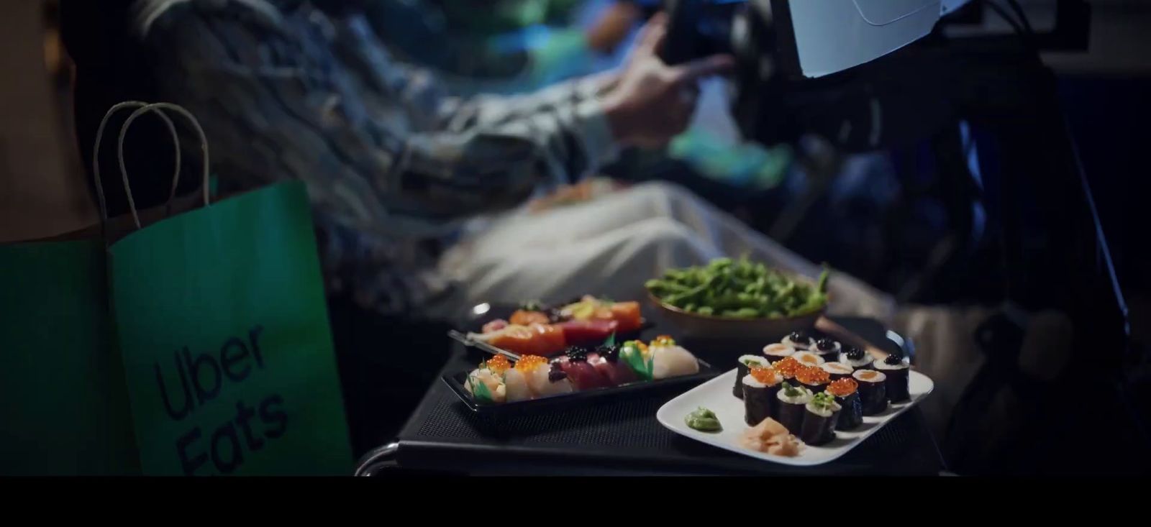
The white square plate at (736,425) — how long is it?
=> 0.26 m.
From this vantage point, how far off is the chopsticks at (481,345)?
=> 1.30 m.
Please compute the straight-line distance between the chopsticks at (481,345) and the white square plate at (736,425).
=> 0.31 m.
